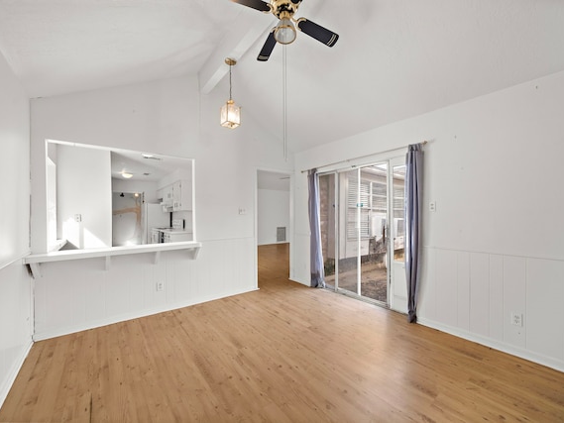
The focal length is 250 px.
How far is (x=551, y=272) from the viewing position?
211 centimetres

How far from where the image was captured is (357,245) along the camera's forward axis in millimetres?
4074

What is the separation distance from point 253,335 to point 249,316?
52 centimetres

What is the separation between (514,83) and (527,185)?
0.98m

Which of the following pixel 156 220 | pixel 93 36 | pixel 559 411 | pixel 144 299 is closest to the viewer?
pixel 559 411

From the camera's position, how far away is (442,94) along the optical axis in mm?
2652

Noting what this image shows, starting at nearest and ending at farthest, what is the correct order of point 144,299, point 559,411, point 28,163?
point 559,411
point 28,163
point 144,299

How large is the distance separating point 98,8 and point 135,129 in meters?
1.66

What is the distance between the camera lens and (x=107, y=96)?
3135mm

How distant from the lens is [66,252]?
9.56ft

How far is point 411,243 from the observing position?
3.00 meters

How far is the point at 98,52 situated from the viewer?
232 centimetres

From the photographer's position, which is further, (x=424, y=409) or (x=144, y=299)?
(x=144, y=299)

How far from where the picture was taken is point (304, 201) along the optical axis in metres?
4.78

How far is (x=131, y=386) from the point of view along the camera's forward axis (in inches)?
79.2

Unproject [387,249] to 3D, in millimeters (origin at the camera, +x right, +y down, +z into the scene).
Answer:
(1503, 536, 3491)

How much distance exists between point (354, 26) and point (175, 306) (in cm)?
403

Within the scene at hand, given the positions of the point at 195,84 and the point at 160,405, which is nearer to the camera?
the point at 160,405

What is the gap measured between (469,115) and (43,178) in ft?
15.1

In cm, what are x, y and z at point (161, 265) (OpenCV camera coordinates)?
(-168, 76, 356)

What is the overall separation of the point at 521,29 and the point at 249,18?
2315 millimetres

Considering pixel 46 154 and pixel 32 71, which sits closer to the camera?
pixel 32 71

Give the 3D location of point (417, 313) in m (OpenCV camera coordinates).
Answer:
(1.69, 1.27, 3.04)
